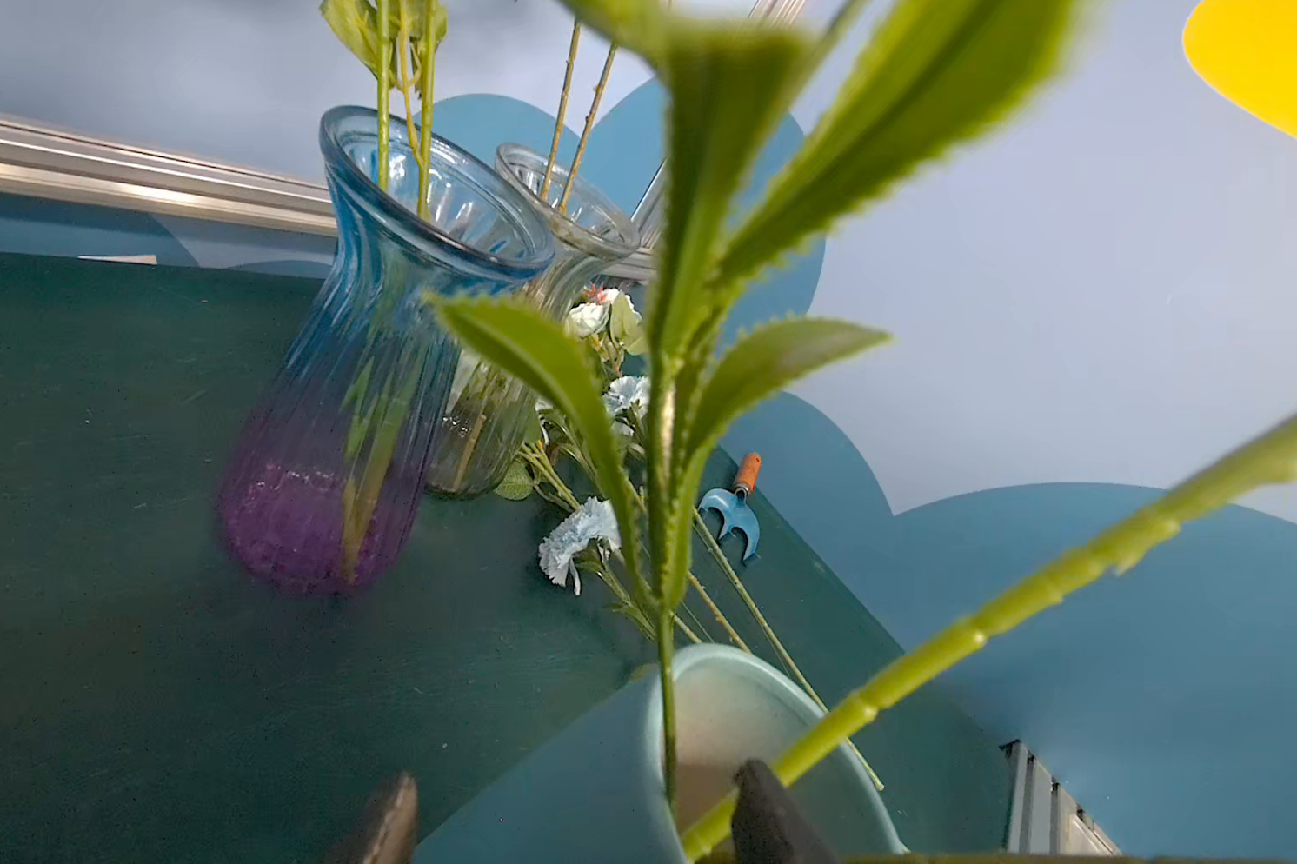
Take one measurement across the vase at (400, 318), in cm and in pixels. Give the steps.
Real size: about 22.5 cm
Edge pixels: (325, 592), (449, 142)
Size in the image = sqrt((449 - 325)^2 + (592 - 142)^2) = 467 px
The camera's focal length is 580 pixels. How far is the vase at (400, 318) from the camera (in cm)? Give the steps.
Distance = focal length * real size / size in the image = 580 * 22.5 / 467 = 27.9 cm
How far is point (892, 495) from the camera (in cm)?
66.1
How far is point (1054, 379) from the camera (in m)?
0.56
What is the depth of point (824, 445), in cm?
69.4
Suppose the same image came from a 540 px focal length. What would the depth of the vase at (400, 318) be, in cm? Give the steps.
Distance = focal length * real size / size in the image = 540 * 22.5 / 467 = 26.0 cm
